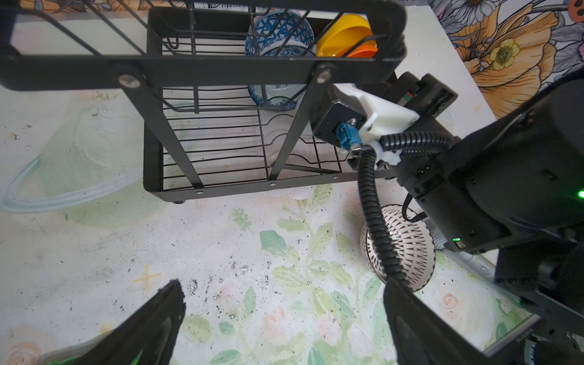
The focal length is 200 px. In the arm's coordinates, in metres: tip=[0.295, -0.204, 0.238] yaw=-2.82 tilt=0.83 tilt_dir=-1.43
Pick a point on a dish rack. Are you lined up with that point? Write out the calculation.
Dish rack: pixel (202, 68)
Going straight down, the gripper lands at: (253, 267)
Offset right in the image: about -0.042 m
Offset up in the image: about 0.095 m
Image right, in the arm's axes = (cos(yaw), sin(yaw)) = (cos(-2.82), sin(-2.82)) = (-0.949, -0.316)
Image up, in the arm's axes = (-sin(yaw), cos(yaw)) = (0.316, -0.949)
Move = offset right * image right + offset up * image up = -0.042 * (-0.949, -0.316) + 0.095 * (0.316, -0.949) = (0.070, -0.077) m
Goal = tip + move = (0.295, -0.204) + (0.070, -0.077) = (0.365, -0.281) m
Distance to move = sqrt(0.070^2 + (-0.077)^2) = 0.104 m
Lined up (within 0.02 m)? 0.104 >= 0.02, so no
